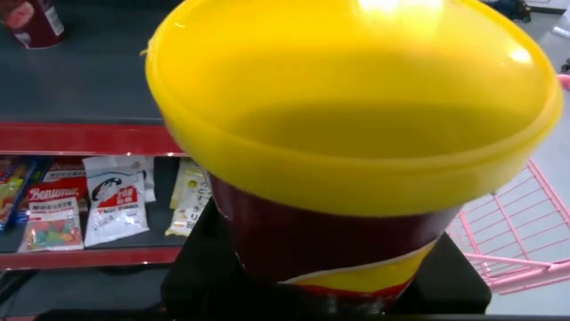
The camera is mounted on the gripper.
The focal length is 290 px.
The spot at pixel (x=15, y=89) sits 36.9 centimeters from the camera.
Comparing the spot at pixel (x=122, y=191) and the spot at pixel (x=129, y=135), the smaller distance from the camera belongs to the spot at pixel (x=129, y=135).
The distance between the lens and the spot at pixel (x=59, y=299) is 95.0 centimeters.
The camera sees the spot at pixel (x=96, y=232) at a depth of 67.0 centimeters.
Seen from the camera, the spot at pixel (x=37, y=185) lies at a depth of 70.2 centimeters.
